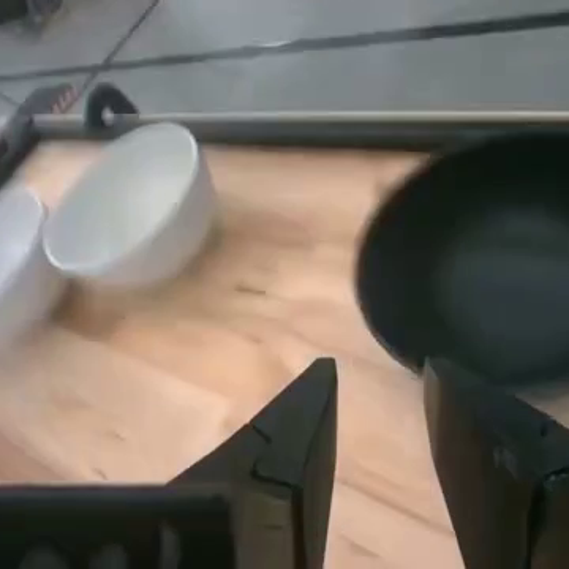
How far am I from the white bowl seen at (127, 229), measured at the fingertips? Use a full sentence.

The straight-line distance between the gripper tips and the white bowl seen at (127, 229) is 42.1 cm.

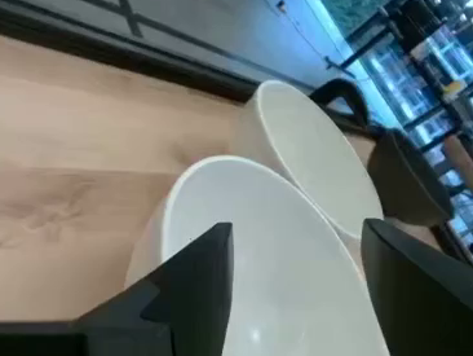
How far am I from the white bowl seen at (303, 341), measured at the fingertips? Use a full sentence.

The straight-line distance between the gripper tips and the white bowl seen at (303, 341) is 15.1 cm.

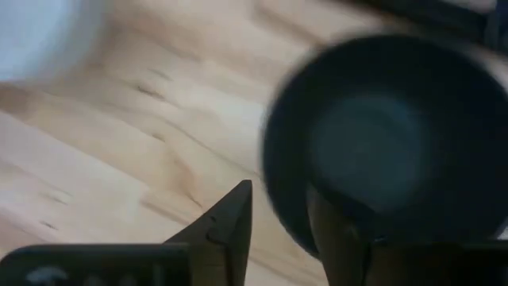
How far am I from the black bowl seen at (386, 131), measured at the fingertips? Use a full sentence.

The straight-line distance between the gripper tips and the black bowl seen at (386, 131) is 13.6 cm.

